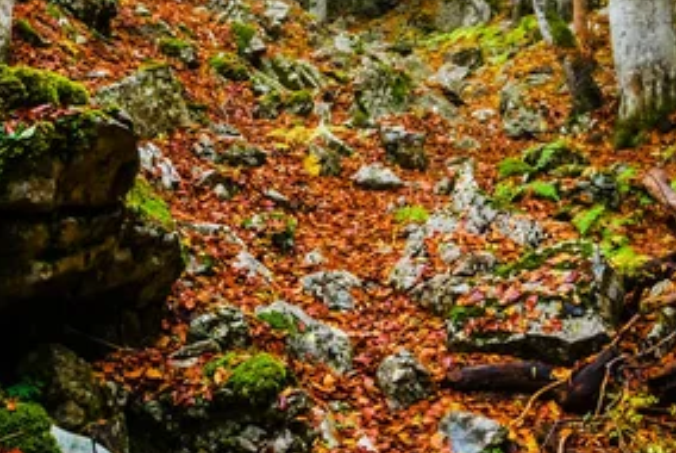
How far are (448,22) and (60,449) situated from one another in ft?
74.1

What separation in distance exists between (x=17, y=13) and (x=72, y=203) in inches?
197

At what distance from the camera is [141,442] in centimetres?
437

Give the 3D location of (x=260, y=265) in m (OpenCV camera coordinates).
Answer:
(-0.63, 0.31, 6.57)

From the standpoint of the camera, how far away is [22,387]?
392 centimetres

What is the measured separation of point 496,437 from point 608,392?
0.85 meters

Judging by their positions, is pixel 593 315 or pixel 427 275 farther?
pixel 427 275

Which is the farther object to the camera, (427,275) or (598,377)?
(427,275)

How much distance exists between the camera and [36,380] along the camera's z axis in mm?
4043

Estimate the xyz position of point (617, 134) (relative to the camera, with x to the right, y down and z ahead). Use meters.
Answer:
(3.27, -1.08, 9.10)

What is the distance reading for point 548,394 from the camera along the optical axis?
5645mm

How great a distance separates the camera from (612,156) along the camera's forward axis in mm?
8919

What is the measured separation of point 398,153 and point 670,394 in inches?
215

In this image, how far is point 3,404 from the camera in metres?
3.59

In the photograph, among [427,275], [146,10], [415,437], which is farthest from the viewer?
[146,10]

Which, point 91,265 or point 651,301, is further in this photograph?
point 651,301

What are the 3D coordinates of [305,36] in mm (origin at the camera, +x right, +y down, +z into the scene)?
(-593, -3533, 14500)

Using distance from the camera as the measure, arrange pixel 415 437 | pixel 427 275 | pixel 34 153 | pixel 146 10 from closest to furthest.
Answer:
pixel 34 153
pixel 415 437
pixel 427 275
pixel 146 10

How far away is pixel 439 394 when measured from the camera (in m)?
5.74

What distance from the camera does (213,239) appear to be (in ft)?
21.5

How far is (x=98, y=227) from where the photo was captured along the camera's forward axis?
168 inches

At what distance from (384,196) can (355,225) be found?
3.09 feet

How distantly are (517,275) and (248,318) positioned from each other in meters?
2.25
